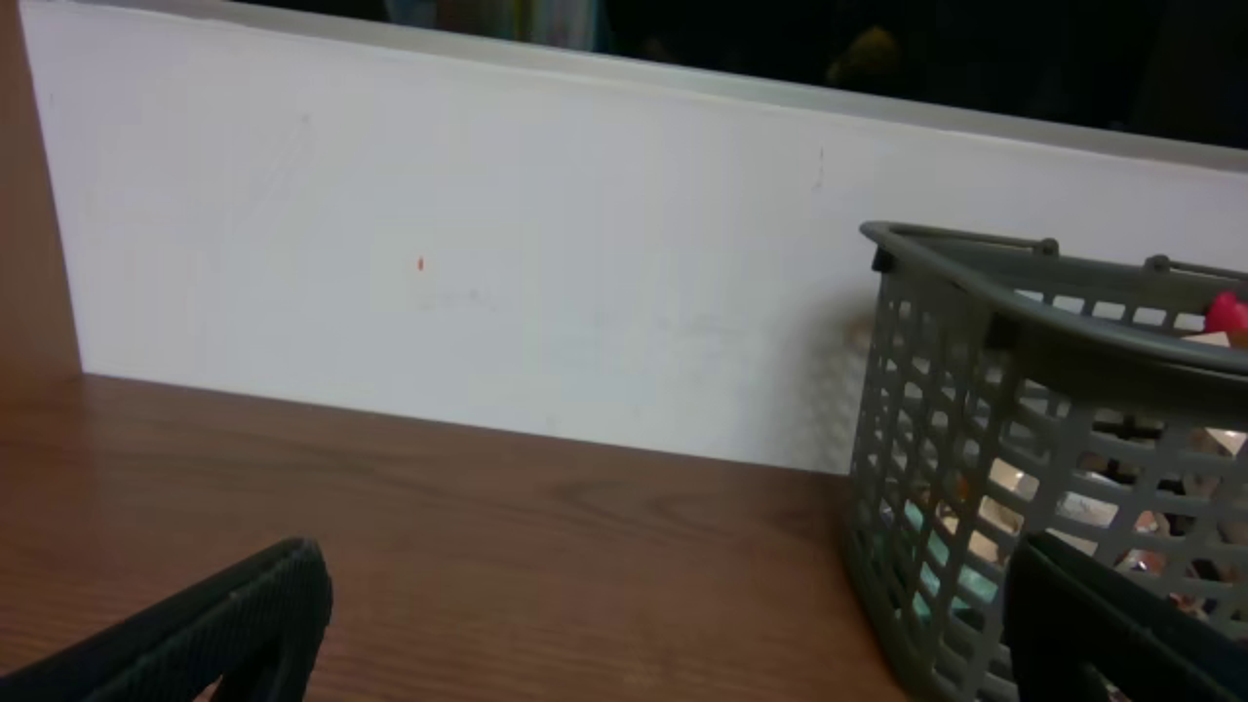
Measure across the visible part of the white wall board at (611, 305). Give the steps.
Actual size: about 35.2 cm
Endpoints: (593, 439), (641, 87)
Size in pixels = sqrt((641 - 593)^2 + (439 - 87)^2) = 355 px
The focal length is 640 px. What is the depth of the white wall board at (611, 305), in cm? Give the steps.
Distance from the camera = focal length * actual size / size in pixels = 640 * 35.2 / 355 = 63.5 cm
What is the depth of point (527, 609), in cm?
44.2
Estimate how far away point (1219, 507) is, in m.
0.286
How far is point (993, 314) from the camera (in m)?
0.298
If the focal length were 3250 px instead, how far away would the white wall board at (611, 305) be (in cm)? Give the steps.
Distance from the camera = focal length * actual size / size in pixels = 3250 * 35.2 / 355 = 322.3 cm
